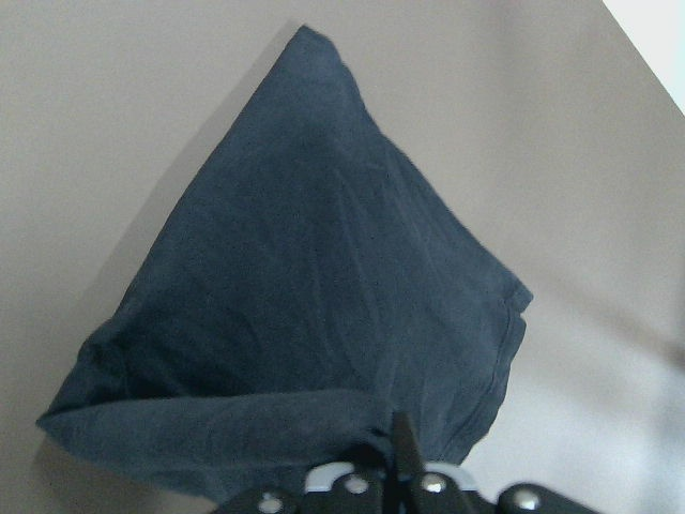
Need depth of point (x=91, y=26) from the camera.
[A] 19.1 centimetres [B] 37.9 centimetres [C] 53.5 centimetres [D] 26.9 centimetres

D

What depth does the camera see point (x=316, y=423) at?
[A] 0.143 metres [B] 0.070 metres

A

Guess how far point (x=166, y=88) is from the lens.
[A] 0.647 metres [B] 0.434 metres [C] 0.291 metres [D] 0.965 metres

C

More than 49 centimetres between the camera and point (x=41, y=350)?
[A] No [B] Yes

A

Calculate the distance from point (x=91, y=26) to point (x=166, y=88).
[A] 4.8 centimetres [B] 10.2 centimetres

A

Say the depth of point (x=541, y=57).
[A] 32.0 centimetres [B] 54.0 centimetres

B

